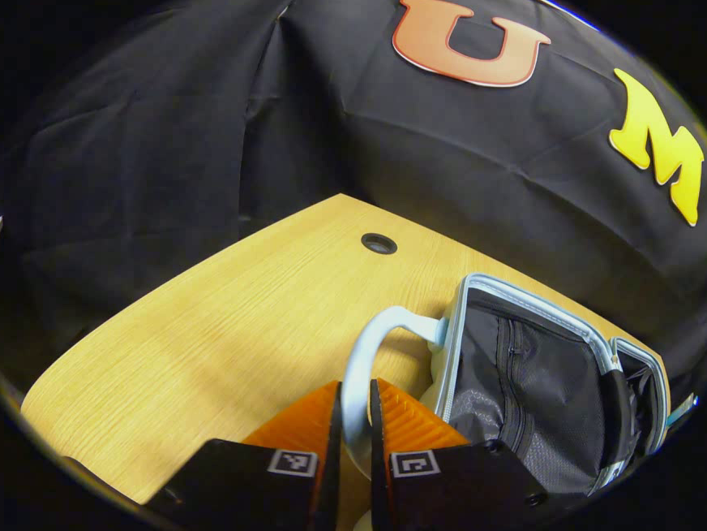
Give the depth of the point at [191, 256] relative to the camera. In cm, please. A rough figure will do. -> 47
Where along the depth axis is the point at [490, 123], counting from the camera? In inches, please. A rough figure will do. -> 11
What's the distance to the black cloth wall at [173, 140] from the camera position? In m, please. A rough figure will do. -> 0.34
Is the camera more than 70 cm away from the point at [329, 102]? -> No
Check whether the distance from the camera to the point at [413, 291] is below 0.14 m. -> No
